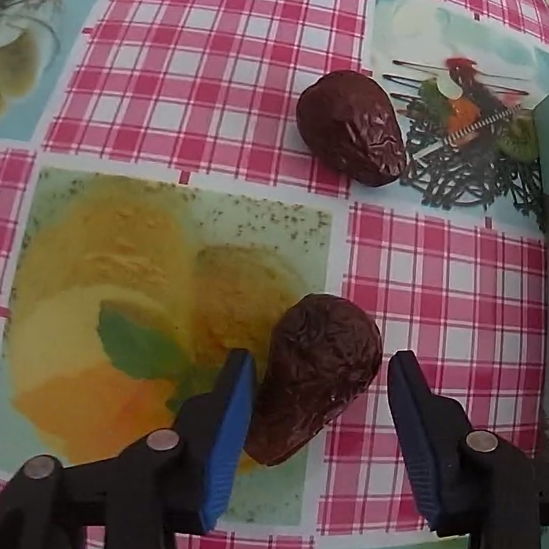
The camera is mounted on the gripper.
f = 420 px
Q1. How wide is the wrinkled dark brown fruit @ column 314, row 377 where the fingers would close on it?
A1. About 2.8 cm.

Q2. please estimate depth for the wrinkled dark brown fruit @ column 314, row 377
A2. 11.3 cm.

